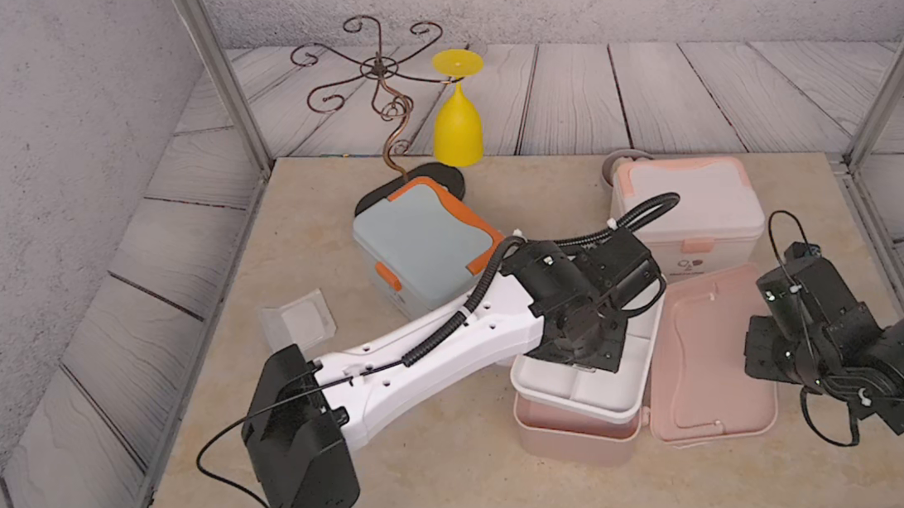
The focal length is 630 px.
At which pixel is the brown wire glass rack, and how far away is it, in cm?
(381, 69), 92.4 cm
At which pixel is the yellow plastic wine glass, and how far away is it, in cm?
(459, 137), 98.3 cm
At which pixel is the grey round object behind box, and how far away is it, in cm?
(609, 158), 114.6 cm
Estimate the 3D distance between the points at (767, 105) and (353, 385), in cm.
99.2
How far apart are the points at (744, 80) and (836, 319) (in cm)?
70.8
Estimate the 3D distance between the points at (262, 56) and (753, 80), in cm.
87.9
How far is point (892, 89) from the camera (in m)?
1.11
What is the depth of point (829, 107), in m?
1.19
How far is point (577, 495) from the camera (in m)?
0.83
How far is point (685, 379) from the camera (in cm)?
79.2
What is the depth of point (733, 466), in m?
0.86
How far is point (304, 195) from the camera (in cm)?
119.9
